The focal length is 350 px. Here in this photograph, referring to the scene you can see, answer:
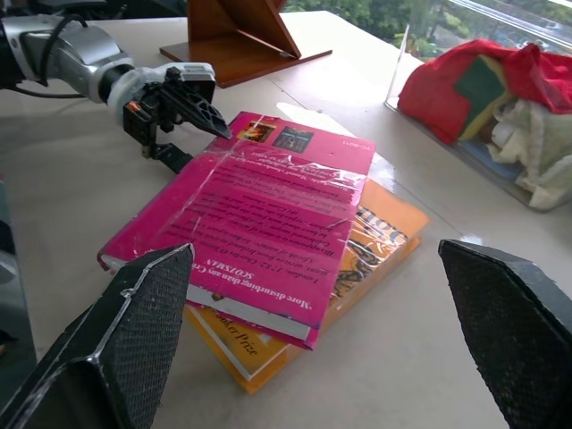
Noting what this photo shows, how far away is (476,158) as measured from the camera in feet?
1.398

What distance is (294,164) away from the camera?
0.998ft

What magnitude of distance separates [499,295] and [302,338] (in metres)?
0.156

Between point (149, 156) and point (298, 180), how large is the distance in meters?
0.152

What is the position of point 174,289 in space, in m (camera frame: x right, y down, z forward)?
(-0.026, 0.018, 0.087)

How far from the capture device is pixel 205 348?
0.786 feet

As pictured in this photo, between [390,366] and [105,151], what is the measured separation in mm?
337

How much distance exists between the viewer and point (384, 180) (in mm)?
392

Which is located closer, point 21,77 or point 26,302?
point 26,302

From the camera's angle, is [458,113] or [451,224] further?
[458,113]

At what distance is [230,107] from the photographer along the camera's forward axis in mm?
463

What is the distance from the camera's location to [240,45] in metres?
0.601

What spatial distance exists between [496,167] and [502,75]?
102mm

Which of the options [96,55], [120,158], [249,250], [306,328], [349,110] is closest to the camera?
[306,328]

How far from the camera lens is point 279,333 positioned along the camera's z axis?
0.716 feet

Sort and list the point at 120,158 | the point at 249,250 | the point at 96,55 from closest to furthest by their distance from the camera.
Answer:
the point at 249,250, the point at 96,55, the point at 120,158

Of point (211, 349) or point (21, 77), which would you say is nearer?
point (211, 349)

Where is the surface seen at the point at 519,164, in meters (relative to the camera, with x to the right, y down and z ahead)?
(0.271, -0.057, 0.396)

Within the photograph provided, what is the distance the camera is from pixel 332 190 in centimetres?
28.3

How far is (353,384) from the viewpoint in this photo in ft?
0.753

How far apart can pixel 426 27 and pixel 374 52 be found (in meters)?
0.246

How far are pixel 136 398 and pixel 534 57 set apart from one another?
17.08 inches

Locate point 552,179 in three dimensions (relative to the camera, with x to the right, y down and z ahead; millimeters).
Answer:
(277, -36, 354)
